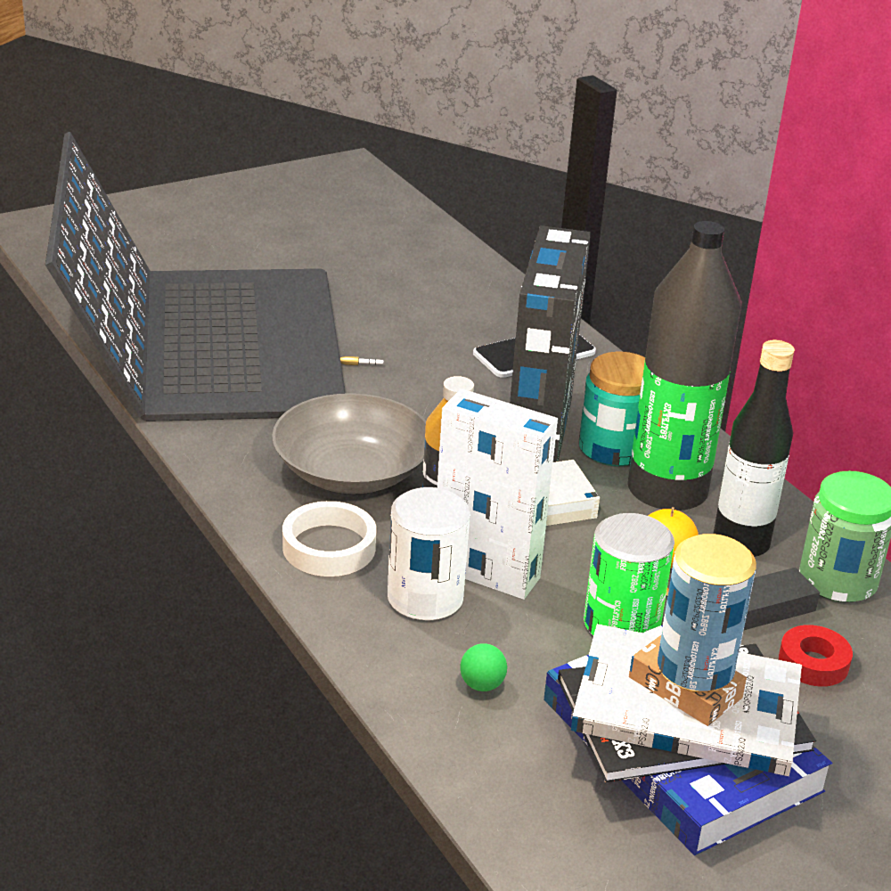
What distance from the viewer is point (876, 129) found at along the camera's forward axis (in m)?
2.773

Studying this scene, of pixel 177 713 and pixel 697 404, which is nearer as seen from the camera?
pixel 697 404

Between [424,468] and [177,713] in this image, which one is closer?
[424,468]

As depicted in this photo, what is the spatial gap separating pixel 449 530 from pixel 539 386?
270mm

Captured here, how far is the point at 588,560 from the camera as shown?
1656 mm

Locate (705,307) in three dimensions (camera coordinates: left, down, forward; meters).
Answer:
(-0.256, -0.136, 1.608)

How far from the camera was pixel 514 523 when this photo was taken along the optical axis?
1.556 m

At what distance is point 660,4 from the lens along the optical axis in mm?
4101

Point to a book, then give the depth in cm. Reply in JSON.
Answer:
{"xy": [670, 728], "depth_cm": 136.6}

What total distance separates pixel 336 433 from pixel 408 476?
0.128 metres

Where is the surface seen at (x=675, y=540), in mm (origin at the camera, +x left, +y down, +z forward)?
(-228, 94, 1617)

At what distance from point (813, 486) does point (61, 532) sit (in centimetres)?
142.4

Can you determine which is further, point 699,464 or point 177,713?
point 177,713

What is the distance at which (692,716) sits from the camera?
137.8cm

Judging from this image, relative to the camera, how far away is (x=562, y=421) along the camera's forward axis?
69.68 inches

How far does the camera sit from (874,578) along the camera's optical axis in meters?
1.609

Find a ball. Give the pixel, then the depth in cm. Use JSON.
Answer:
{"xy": [483, 667], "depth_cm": 145.8}

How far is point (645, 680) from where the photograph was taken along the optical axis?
4.600 feet

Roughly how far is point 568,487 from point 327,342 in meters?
0.409
